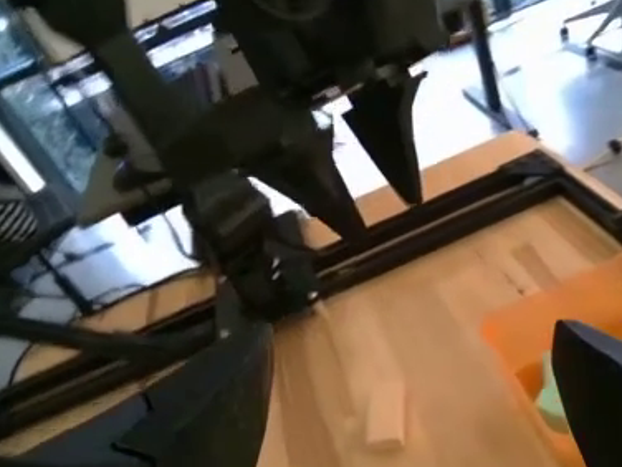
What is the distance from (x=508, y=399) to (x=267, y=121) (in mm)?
317

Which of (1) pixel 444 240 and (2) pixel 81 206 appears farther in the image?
(2) pixel 81 206

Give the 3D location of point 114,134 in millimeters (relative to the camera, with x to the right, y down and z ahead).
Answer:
(-421, -213, 1222)

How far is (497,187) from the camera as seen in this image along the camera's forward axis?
0.656m

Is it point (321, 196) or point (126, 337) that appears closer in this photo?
point (321, 196)

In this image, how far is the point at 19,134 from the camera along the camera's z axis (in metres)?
3.477

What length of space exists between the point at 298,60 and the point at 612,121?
8.058 ft

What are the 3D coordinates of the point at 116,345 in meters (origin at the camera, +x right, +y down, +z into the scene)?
(-0.213, 0.124, 0.615)

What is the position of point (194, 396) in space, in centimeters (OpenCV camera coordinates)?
(-1.6, 2.2, 7.4)

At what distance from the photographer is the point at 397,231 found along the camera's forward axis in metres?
0.660

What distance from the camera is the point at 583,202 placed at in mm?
568

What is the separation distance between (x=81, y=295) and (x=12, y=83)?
196.2cm

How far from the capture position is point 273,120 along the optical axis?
260 mm

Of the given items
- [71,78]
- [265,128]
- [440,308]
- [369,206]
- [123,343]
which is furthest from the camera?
[71,78]

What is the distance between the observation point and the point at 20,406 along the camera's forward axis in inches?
26.18

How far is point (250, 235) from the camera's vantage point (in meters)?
0.572

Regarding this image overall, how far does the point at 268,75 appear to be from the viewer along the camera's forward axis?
26.8cm

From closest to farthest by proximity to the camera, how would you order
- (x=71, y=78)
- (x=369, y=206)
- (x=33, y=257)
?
(x=369, y=206), (x=33, y=257), (x=71, y=78)

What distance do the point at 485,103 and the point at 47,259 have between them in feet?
6.987

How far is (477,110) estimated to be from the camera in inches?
106.89

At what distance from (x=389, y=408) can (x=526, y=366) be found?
125 millimetres

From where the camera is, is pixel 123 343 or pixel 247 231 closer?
pixel 247 231

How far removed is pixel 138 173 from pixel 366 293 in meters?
0.551
